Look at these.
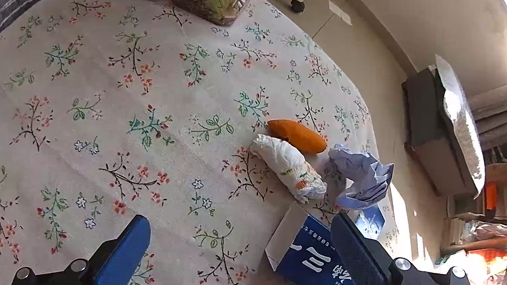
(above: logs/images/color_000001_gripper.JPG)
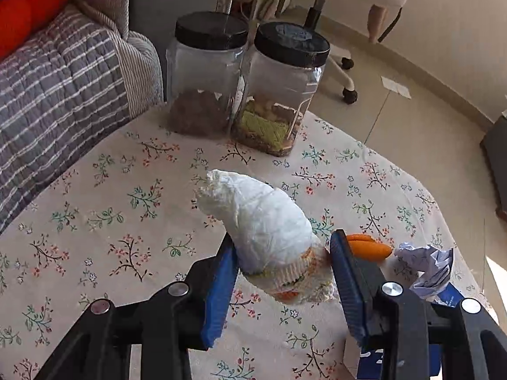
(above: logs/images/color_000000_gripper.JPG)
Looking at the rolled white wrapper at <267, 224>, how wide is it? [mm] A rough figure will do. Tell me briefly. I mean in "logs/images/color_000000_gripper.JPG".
34mm
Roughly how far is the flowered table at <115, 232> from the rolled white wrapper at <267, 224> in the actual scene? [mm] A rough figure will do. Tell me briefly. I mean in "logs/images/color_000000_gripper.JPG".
About 234mm apart.
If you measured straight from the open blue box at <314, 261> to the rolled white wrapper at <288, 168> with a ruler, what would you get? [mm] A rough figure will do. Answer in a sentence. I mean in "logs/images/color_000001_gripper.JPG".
It comes to 87mm.
